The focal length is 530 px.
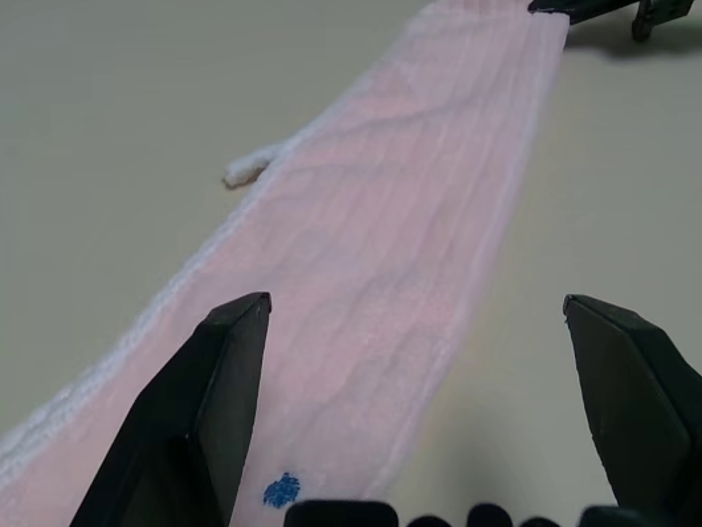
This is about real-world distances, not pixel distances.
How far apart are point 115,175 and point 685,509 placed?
11.33 inches

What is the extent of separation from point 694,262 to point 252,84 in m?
0.283

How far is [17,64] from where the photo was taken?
14.99 inches

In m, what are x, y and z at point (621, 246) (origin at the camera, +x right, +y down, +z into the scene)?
(0.128, -0.008, 0.243)

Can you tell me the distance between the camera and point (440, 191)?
270 millimetres

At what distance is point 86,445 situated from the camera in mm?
183

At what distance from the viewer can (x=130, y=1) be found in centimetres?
46.3

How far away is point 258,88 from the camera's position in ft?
1.152

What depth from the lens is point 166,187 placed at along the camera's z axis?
0.279 m

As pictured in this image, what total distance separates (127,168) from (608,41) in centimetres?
36.1

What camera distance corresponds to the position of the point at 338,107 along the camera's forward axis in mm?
329

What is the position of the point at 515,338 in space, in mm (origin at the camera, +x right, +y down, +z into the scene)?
(66, 30, 209)

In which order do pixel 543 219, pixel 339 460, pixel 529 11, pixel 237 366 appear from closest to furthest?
1. pixel 237 366
2. pixel 339 460
3. pixel 543 219
4. pixel 529 11

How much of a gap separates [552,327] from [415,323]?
5.6 cm

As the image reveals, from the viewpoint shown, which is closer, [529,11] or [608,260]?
[608,260]

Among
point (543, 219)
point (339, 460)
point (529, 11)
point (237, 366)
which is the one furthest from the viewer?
point (529, 11)

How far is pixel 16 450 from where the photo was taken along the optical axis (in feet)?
0.596

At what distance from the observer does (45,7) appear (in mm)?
454

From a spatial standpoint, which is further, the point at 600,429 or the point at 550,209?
the point at 550,209

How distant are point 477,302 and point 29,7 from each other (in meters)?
0.468

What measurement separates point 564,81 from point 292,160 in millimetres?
204

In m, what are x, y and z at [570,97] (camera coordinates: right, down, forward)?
(0.145, -0.110, 0.339)

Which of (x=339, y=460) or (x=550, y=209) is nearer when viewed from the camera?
(x=339, y=460)
